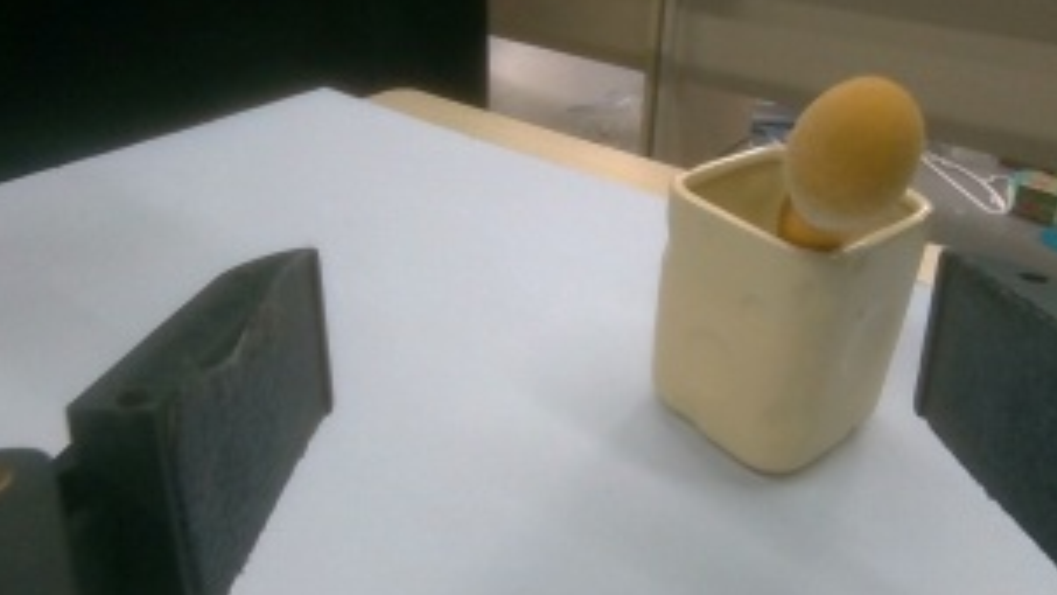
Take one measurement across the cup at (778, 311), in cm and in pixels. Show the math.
Real size: about 9.4 cm
Edges: (663, 275), (890, 346)
Size in the image = sqrt((890 - 663)^2 + (346 - 275)^2) = 238 px
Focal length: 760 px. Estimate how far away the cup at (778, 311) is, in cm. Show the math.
Depth = focal length * real size / size in the image = 760 * 9.4 / 238 = 30.0 cm
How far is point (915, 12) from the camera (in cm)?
146.4
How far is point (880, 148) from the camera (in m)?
0.212
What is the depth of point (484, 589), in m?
0.265
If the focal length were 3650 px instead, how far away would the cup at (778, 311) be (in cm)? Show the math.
Depth = focal length * real size / size in the image = 3650 * 9.4 / 238 = 144.2 cm
